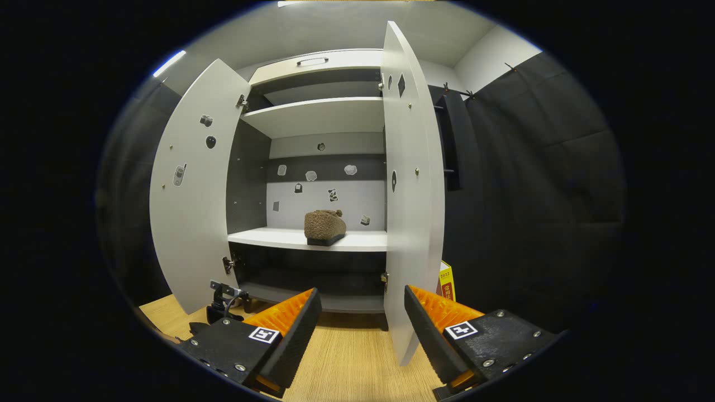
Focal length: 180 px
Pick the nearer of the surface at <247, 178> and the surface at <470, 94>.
The surface at <247, 178> is nearer the lens.
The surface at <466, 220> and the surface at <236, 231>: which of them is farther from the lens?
The farther one is the surface at <466, 220>.
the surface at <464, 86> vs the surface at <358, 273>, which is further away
The more distant is the surface at <464, 86>.
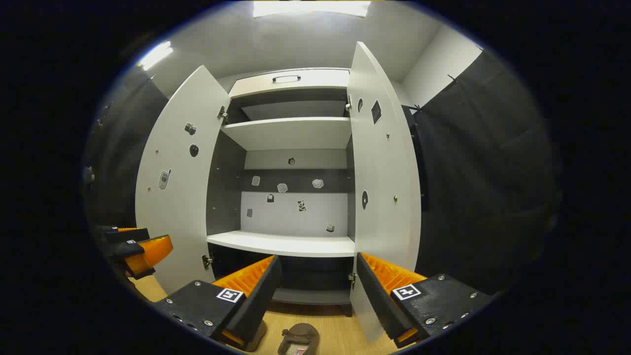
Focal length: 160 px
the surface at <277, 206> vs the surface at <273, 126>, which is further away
The more distant is the surface at <277, 206>.
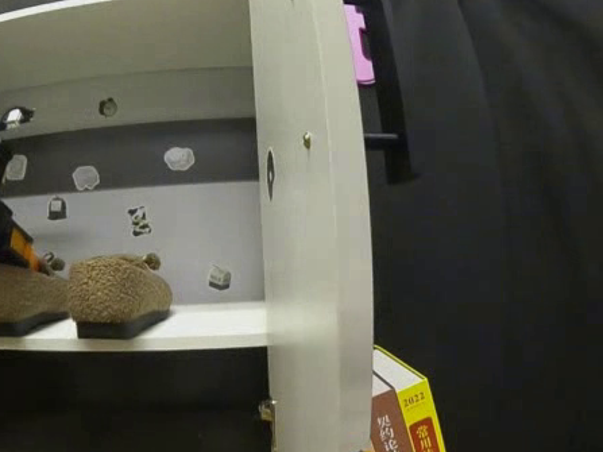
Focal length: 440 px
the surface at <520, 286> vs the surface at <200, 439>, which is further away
The more distant is the surface at <520, 286>.
